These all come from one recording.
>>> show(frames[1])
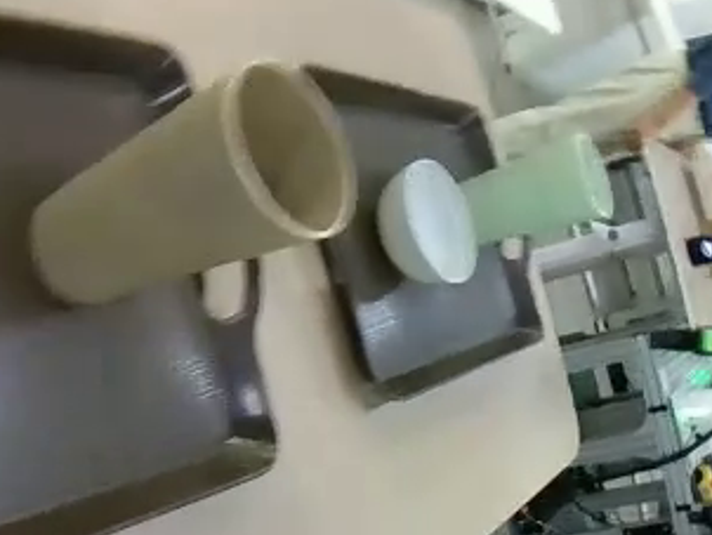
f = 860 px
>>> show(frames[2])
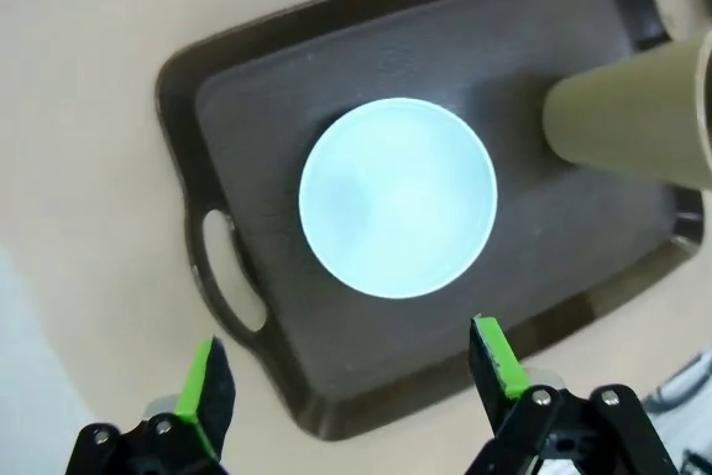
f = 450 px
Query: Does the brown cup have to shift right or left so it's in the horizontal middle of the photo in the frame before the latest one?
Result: Right
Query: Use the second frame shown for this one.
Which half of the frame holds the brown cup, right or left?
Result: Right
